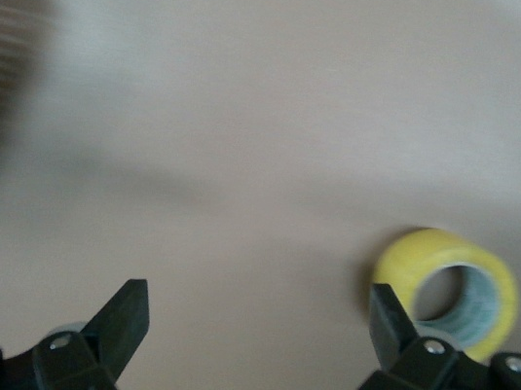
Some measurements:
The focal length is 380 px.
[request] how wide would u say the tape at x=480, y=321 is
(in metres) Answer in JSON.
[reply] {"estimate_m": 0.129}
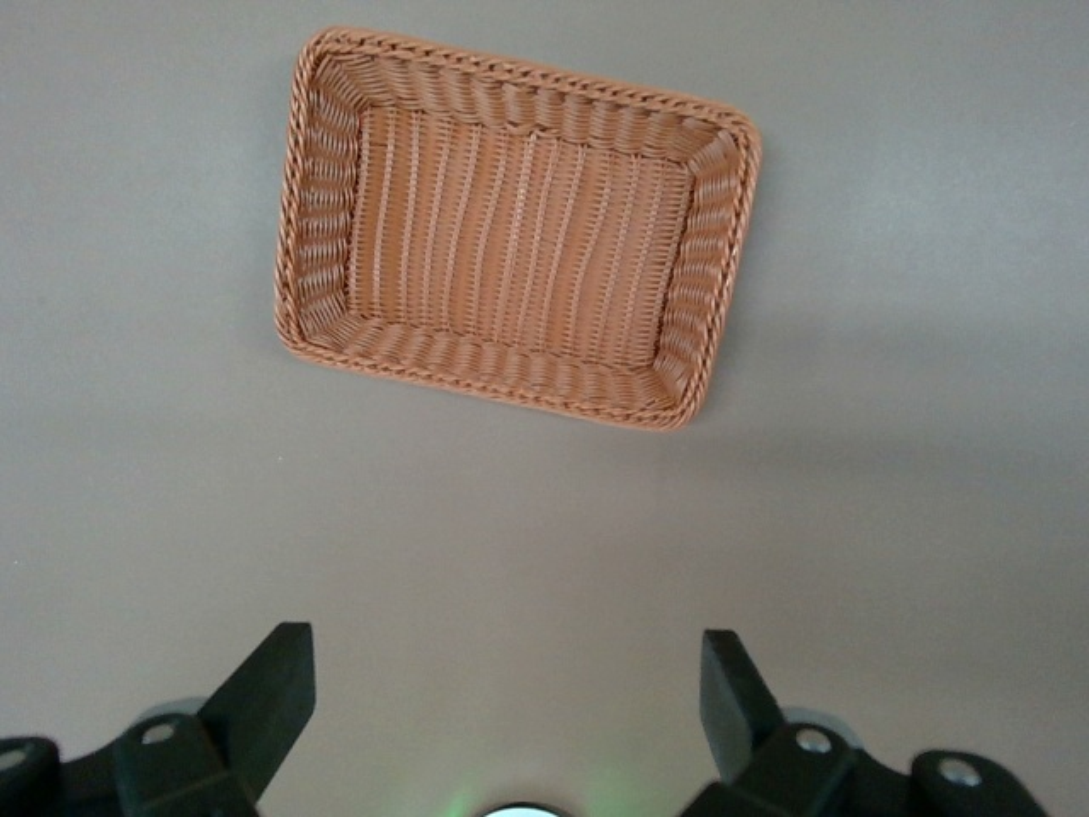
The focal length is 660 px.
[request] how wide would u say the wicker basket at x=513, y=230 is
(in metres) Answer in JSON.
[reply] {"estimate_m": 0.241}
